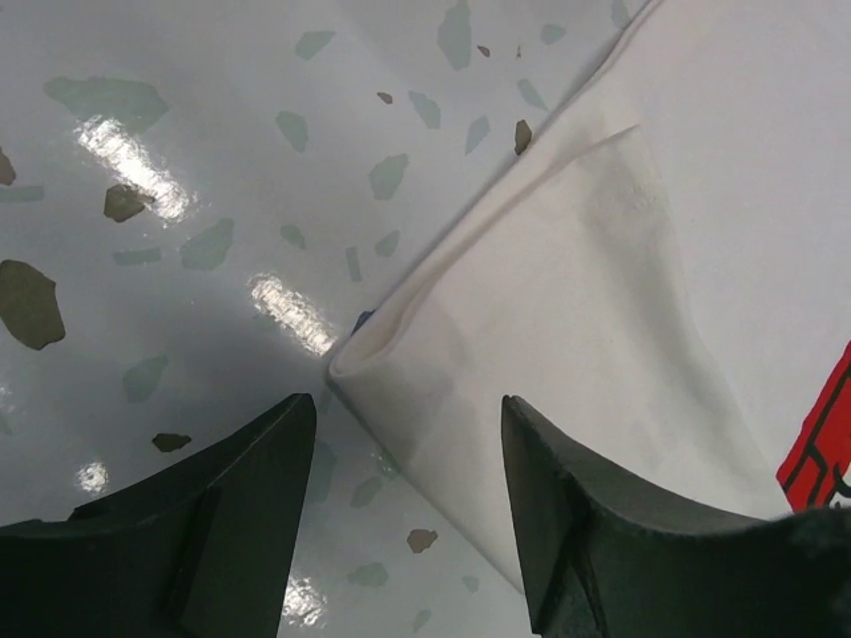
1. Along the image's horizontal axis, which side of the white cloth near [686, 368] do the jaws fall on?
(1) right (2) left
(2)
2. If the robot picked up the red logo and carried it over to the white cloth near [686, 368], would it move up or down in the image?
(1) up (2) down
(1)
3. hand right of the red logo?
(1) Yes (2) No
(2)
4. Would the fingertips stop short of being level with the white cloth near [686, 368] if the gripper moved 2.5 centimeters the way it points?
(1) Yes (2) No
(1)
